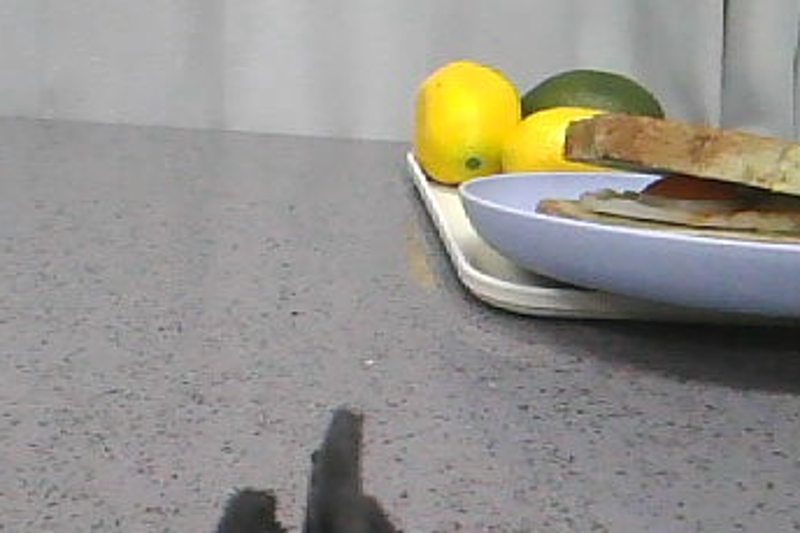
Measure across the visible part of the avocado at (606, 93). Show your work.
True span ≈ 6.8 cm
Opposite edges: (529, 92), (652, 94)
Apparent span = √((652 - 529)² + (94 - 92)²) = 123 px
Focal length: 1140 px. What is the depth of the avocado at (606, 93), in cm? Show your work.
Distance = focal length · true span / apparent span = 1140 · 6.8 / 123 = 63.0 cm
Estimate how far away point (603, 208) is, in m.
0.462
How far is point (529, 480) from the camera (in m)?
0.335
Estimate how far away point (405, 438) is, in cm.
35.6
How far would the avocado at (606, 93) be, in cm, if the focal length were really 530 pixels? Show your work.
Distance = focal length · true span / apparent span = 530 · 6.8 / 123 = 29.3 cm
